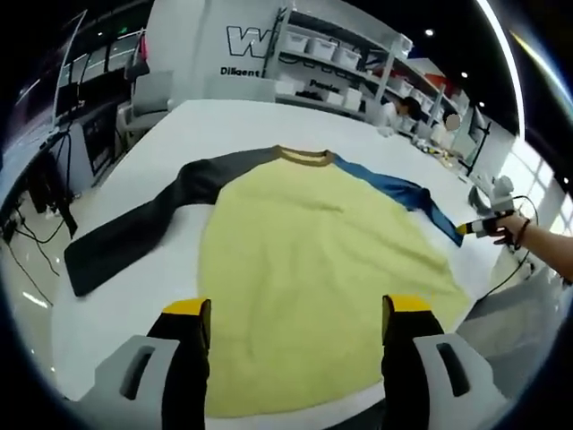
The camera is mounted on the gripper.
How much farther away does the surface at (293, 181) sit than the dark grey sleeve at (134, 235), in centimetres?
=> approximately 15.7 centimetres
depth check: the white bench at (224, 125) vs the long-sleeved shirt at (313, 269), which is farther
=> the white bench
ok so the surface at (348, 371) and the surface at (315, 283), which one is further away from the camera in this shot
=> the surface at (315, 283)
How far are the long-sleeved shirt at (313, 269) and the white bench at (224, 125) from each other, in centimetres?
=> approximately 48.9 centimetres
